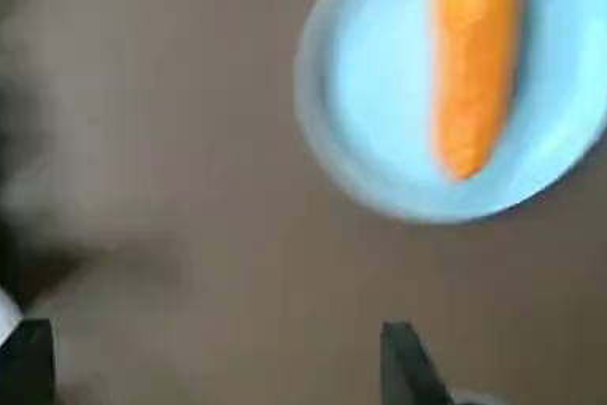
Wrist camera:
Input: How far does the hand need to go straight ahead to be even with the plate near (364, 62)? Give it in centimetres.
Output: Approx. 20.9 centimetres.
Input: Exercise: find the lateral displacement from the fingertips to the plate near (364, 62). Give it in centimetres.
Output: Something like 7.1 centimetres to the right.
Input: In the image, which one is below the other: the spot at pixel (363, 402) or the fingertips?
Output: The spot at pixel (363, 402) appears below the fingertips in the image.
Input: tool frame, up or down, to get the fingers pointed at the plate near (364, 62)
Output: Move up.
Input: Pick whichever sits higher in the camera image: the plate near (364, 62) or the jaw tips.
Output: In the camera image, the plate near (364, 62) appears higher than the jaw tips.
